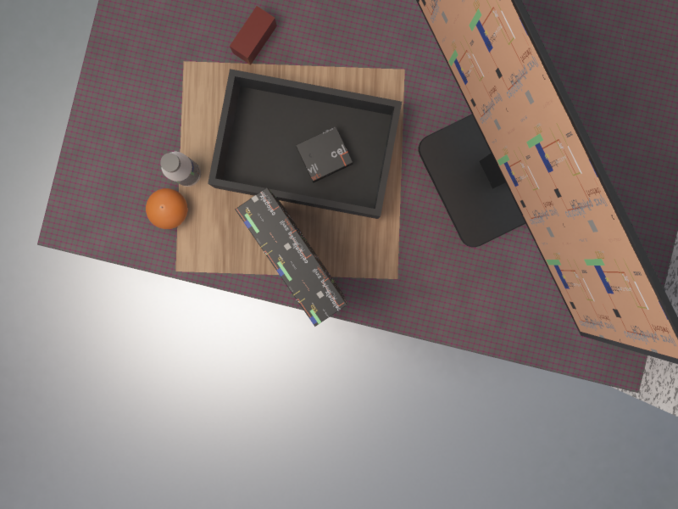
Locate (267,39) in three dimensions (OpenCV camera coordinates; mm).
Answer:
(-130, -388, 1315)

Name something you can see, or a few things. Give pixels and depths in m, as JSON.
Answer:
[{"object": "block", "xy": [253, 35], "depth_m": 1.273}, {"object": "bottle", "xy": [180, 169], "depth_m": 1.193}]

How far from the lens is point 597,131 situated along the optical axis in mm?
1321

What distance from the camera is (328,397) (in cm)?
192.2

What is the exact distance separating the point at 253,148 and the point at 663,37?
2.530ft

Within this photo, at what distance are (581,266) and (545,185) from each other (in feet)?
0.408

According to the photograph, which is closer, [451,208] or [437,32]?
[437,32]

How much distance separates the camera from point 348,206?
1241 millimetres

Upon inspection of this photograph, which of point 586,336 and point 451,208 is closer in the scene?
point 586,336

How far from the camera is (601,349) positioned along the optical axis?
1.317 m

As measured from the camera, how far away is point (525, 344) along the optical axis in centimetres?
131.6

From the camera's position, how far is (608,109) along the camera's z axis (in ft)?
4.336

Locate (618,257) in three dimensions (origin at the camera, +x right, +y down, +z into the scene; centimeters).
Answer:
(33.0, 0.4, 86.0)

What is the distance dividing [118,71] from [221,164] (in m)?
0.264

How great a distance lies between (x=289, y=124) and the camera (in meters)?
1.314

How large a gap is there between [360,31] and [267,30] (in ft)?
0.561

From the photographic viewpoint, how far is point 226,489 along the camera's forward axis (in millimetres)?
1917

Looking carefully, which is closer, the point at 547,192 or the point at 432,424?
the point at 547,192
